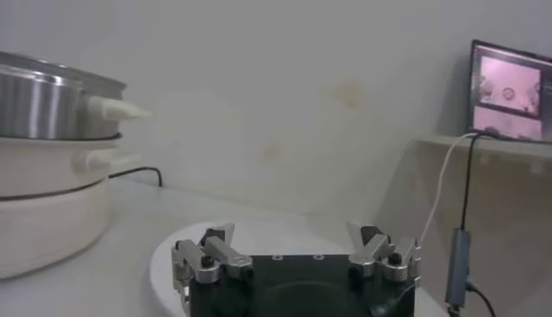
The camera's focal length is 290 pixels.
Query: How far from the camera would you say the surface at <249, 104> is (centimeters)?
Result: 71.0
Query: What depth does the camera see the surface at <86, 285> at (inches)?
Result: 12.1
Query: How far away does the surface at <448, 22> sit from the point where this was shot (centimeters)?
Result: 72.0
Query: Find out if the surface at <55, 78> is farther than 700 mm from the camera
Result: Nope.
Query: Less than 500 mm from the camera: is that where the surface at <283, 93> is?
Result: Nope.
